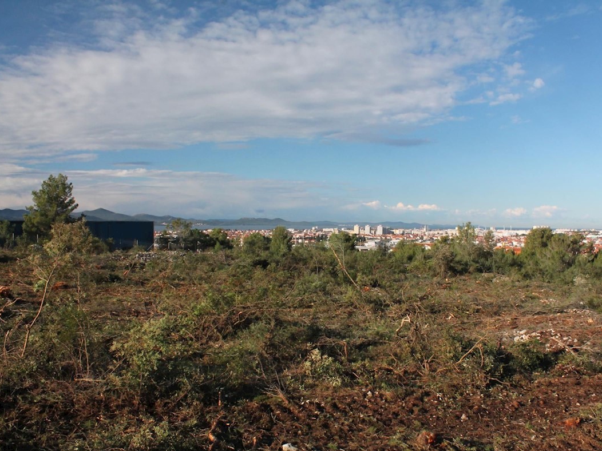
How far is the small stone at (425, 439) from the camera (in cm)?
398.6
